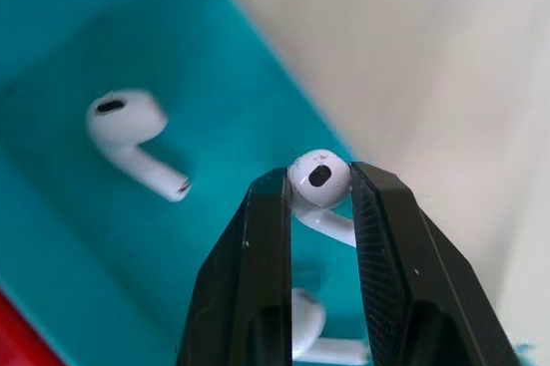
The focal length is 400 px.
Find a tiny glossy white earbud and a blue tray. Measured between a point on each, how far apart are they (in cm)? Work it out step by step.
Tiny glossy white earbud: at (126, 118), depth ≈ 10.2 cm
Blue tray: at (110, 8), depth ≈ 11.1 cm
Offset in the image plane ≈ 3.3 cm
Depth offset = 11.1 - 10.2 = 0.9 cm
Straight-line distance = √(offset in the image plane² + depth offset²) = √(3.3² + 0.9²) = 3.4 cm
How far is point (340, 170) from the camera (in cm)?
9.8
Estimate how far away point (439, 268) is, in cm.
6.3
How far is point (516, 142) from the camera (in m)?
0.130
